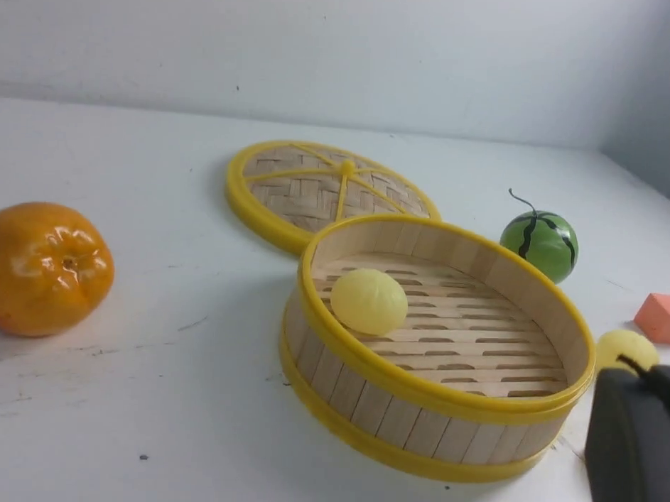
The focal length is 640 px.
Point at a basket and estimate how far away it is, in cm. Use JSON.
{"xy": [445, 396], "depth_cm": 36.5}
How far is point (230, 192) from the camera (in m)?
0.587
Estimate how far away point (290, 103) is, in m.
0.827
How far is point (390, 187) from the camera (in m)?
0.673
